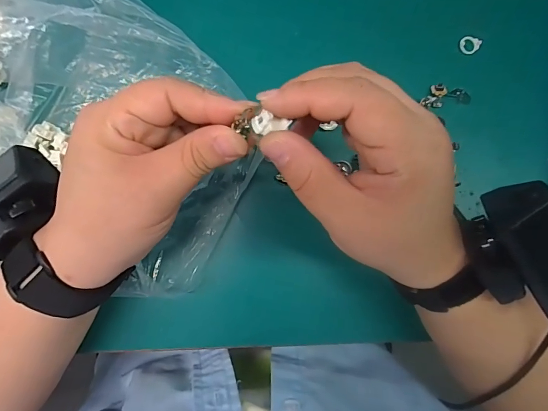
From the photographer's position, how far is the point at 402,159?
0.462 ft

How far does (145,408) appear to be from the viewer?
0.229 m

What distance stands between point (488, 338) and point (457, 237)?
83 mm

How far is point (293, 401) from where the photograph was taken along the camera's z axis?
0.231m

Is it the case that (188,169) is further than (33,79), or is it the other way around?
(33,79)

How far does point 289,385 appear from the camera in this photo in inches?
9.65

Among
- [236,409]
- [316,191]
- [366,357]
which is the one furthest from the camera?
[366,357]

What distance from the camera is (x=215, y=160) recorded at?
0.557 ft

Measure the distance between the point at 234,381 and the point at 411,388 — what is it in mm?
147

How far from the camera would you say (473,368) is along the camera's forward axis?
0.234 metres

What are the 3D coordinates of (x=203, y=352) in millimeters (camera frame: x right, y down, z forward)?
(-58, 121, 293)

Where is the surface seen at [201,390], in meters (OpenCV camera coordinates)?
(-0.049, 0.124, 0.239)

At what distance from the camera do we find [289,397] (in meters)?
0.234

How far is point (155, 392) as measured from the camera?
24.2 cm

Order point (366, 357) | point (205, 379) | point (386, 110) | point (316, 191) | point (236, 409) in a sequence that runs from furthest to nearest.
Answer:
1. point (366, 357)
2. point (205, 379)
3. point (236, 409)
4. point (316, 191)
5. point (386, 110)

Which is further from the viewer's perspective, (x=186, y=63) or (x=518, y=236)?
(x=186, y=63)

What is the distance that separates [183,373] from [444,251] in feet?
0.678

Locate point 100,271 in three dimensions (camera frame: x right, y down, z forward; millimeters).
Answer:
(-87, 33, 179)

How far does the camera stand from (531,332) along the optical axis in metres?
0.211

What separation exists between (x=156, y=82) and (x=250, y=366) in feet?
0.767

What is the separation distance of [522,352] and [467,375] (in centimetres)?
4.2

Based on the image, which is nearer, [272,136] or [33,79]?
[272,136]
